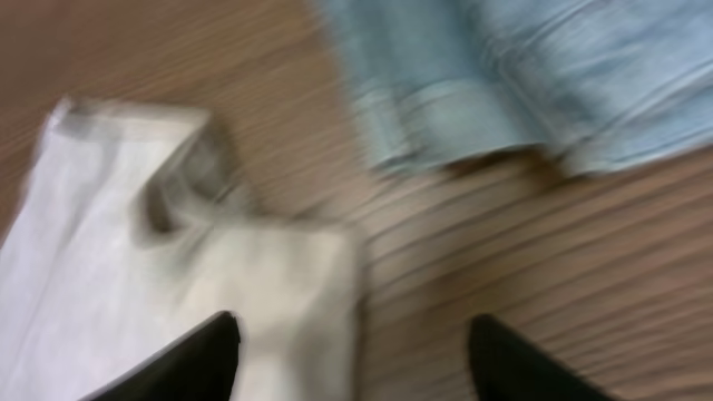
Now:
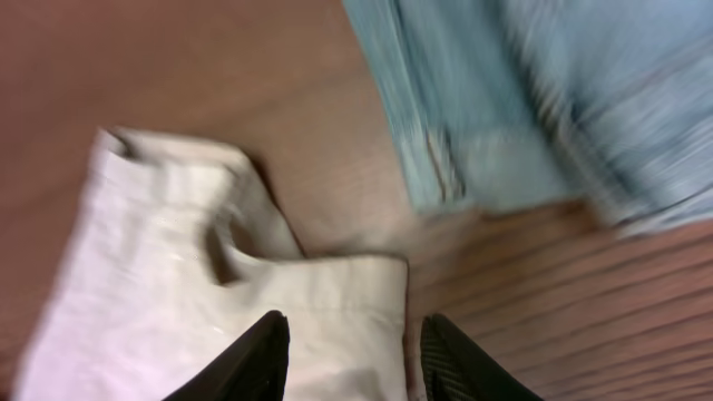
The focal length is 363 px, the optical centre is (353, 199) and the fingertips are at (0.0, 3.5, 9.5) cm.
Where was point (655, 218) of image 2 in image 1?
[598, 139]
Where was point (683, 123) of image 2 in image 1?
[615, 43]
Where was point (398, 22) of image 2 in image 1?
out of view
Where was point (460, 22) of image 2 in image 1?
out of view
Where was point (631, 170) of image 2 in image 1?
[569, 94]
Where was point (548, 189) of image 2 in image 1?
[500, 138]
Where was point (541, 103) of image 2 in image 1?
[484, 46]
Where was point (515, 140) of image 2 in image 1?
[464, 92]
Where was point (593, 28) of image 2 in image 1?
out of view
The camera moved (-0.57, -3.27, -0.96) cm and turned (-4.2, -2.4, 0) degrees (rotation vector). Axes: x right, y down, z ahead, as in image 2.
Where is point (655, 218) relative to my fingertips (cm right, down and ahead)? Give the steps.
Same point in image 1: (598, 139)
Lens distortion: small
Without the rotation = (598, 139) rotated by (4.2, 2.4, 0) degrees = (625, 109)
Parallax in y = 109 - 218 = -109 px
Pixels from centre = 109 - 199 = -90 px
Depth = (focal length * move down - pixels from centre * move ahead) / parallax = (363 * (-3.27) - (-90) * (-0.96)) / (-109) = (-1187.01 - 86.4) / (-109) = -1273.41 / (-109) = 11.7 cm
Right of the camera ≈ 9.9 cm
Down from the camera ≈ 0.7 cm
Offset = (right, down, depth) - fingertips = (9.9, 0.7, 11.7) - (0.0, 3.5, 9.5) = (9.9, -2.8, 2.2) cm
Between the fingers? no
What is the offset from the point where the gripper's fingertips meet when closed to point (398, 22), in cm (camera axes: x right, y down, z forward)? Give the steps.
Same point in image 1: out of view, so can't triangulate
Depth by eye ≈ 18.0 cm
Right of the camera = (x - centre x) * depth / focal length = (398 - 353) * 18.0 / 363 = 2.2 cm
Down from the camera = (y - centre y) * depth / focal length = (22 - 199) * 18.0 / 363 = -8.8 cm
Offset = (right, down, depth) - fingertips = (2.2, -8.8, 18.0) - (0.0, 3.5, 9.5) = (2.2, -12.3, 8.5) cm
Between the fingers? no
